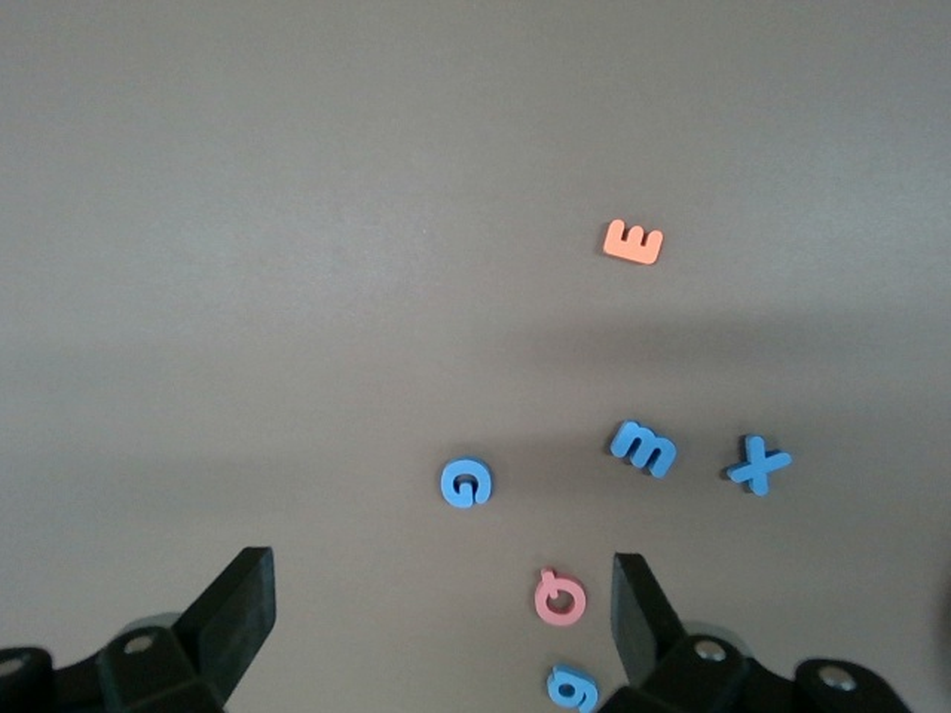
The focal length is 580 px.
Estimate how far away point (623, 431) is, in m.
0.356
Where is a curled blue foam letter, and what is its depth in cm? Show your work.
Pixel: (467, 476)
Edge pixels: (466, 456), (466, 507)
Size in pixels = 507 − 456 = 51 px
Real size ≈ 3.3 cm
Depth = focal length × real size / size in pixels = 580 × 3.3 / 51 = 37.5 cm
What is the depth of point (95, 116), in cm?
34.9
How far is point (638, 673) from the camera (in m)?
0.124
